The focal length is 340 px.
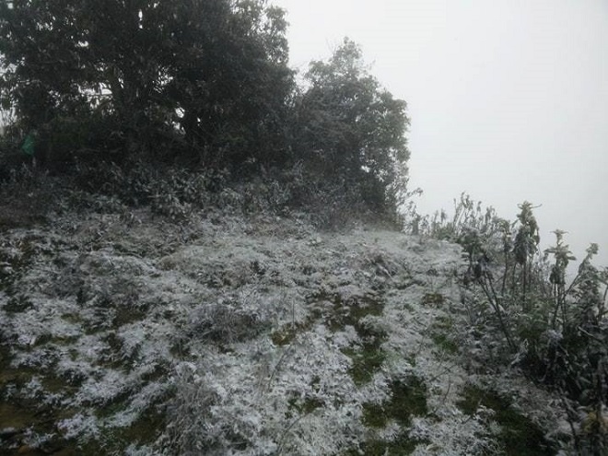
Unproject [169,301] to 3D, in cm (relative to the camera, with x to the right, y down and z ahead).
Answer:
(-219, 120, 554)

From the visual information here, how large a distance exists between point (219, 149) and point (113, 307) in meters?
5.91

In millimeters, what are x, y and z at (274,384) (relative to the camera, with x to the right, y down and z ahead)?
(-364, 1962, 4281)

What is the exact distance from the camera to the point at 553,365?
4.51 metres

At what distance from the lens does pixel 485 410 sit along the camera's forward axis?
4.26 meters

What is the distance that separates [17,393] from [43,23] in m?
9.36

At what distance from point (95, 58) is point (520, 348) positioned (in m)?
11.3

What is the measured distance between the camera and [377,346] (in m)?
5.36

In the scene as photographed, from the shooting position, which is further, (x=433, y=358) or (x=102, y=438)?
(x=433, y=358)

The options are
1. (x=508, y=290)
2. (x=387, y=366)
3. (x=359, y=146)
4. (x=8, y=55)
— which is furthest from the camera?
(x=359, y=146)

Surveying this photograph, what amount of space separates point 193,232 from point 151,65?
4.88 m

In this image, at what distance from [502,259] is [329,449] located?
8149mm

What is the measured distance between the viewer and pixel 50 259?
6168mm

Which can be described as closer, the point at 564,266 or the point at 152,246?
the point at 564,266

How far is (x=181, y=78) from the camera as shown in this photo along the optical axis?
999 cm

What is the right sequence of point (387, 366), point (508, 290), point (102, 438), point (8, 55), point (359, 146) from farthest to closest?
point (359, 146) → point (8, 55) → point (508, 290) → point (387, 366) → point (102, 438)

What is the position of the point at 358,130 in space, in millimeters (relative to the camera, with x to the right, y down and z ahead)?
(2113, -3765, 13172)

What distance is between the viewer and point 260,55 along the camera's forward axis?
10680 mm

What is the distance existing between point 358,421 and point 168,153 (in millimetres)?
8889

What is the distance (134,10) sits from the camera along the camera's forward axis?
29.9 feet

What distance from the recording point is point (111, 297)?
552cm

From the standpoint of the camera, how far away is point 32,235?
6.70 metres

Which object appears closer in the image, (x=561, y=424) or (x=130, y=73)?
(x=561, y=424)
